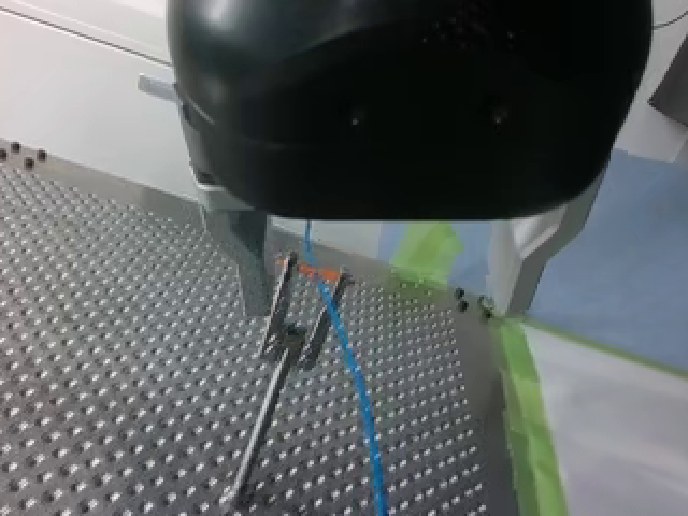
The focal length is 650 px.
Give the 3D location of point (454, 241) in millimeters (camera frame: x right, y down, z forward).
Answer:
(133, -19, 787)

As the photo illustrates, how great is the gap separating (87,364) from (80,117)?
0.84m

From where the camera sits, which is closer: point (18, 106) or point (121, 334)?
point (121, 334)

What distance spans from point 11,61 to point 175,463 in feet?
3.24

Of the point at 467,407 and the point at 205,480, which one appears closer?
the point at 205,480

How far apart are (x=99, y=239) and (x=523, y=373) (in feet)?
1.42

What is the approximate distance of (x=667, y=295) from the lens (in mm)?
933

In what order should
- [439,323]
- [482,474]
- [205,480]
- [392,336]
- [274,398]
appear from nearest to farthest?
[274,398], [205,480], [482,474], [392,336], [439,323]

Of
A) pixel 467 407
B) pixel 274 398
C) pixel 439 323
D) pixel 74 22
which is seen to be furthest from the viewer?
pixel 74 22

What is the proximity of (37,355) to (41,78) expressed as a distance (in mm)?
855

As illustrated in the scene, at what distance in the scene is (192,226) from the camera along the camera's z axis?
69.8 centimetres

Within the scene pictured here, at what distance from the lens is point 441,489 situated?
47.1 cm

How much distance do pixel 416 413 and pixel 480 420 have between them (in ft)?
0.21

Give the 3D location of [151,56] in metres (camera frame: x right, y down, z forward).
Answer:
(-0.331, -0.345, 1.133)

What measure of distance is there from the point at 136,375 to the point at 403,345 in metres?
0.26

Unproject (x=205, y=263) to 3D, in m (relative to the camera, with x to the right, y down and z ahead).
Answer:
(-0.136, 0.005, 0.640)

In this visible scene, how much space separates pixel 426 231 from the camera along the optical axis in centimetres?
77.8

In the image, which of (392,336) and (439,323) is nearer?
(392,336)

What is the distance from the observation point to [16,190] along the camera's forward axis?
0.65m

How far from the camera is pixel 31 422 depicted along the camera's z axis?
0.40m

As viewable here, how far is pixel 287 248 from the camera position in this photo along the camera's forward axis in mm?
727

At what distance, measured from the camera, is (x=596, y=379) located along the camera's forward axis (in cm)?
70.3

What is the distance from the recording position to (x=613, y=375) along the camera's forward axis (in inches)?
28.71
